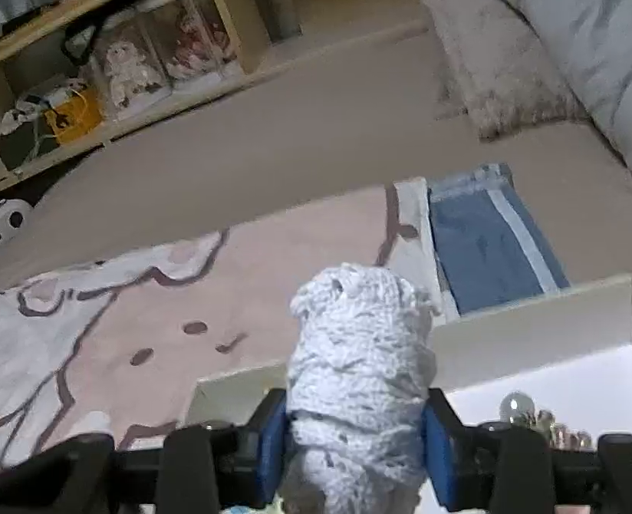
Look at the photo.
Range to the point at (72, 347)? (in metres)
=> Roughly 0.523 m.
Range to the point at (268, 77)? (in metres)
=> Roughly 1.031 m.
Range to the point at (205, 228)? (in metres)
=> Roughly 0.650 m.
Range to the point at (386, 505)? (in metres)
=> Roughly 0.116 m.
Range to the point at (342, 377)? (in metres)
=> Roughly 0.124 m.
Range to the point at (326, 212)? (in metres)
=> Roughly 0.534 m.
